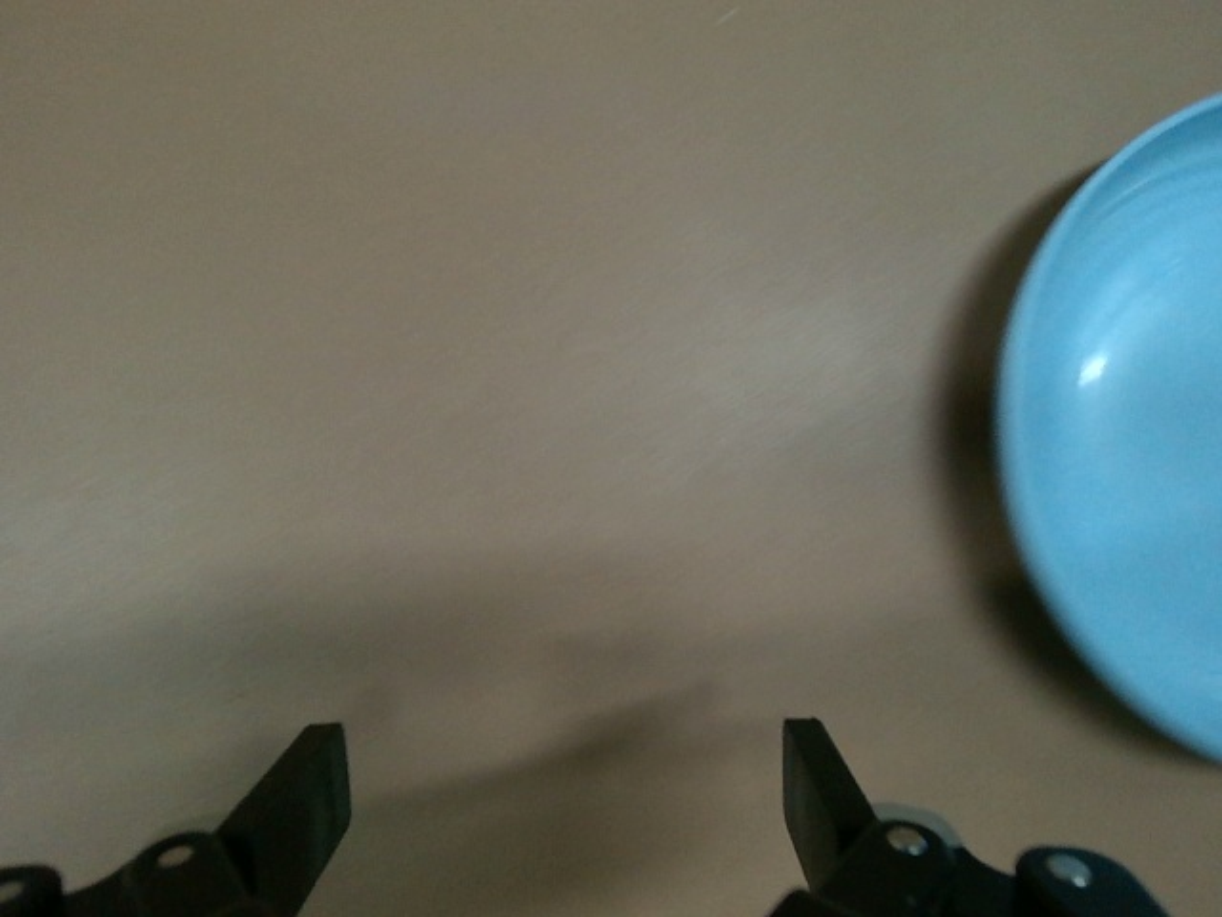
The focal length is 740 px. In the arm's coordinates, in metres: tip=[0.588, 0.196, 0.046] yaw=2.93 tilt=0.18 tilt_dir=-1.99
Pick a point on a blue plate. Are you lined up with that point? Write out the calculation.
Blue plate: at (1110, 425)
Spot straight below the gripper: (570, 678)
Gap right in the picture ≈ 0.163 m
Gap up in the picture ≈ 0.072 m
Picture right, in the arm's axes = (cos(yaw), sin(yaw)) = (cos(2.93), sin(2.93)) = (-0.978, 0.210)
Picture up, in the arm's axes = (-sin(yaw), cos(yaw)) = (-0.210, -0.978)
Move = gap right × picture right + gap up × picture up = 0.163 × (-0.978, 0.210) + 0.072 × (-0.210, -0.978) = (-0.175, -0.036) m
Goal = tip + move = (0.588, 0.196) + (-0.175, -0.036) = (0.413, 0.160) m
Length of the move = √((-0.175)² + (-0.036)²) = 0.179 m
Lined up (within 0.02 m)? 0.179 ≥ 0.02, so no
